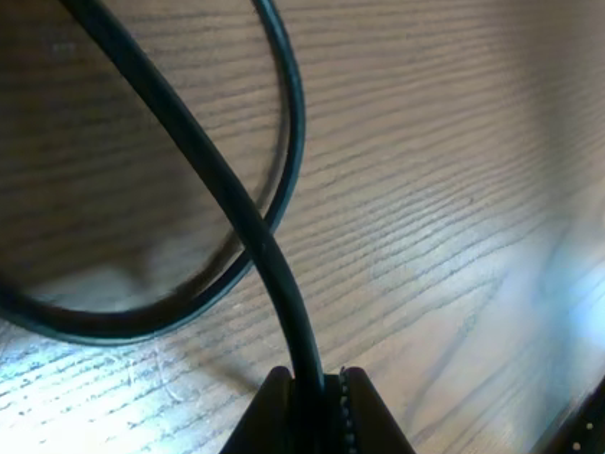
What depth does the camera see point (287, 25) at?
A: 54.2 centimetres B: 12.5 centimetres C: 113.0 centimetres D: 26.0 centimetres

B

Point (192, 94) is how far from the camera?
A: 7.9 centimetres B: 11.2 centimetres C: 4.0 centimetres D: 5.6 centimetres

B

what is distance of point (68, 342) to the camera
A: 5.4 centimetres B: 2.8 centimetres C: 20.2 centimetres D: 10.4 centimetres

D

